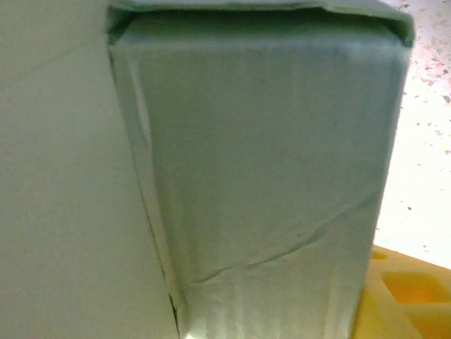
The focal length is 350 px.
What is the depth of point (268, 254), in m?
0.061
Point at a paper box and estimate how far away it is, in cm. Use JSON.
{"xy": [260, 76], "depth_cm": 4.7}
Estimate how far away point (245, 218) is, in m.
0.057
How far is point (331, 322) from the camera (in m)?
0.070
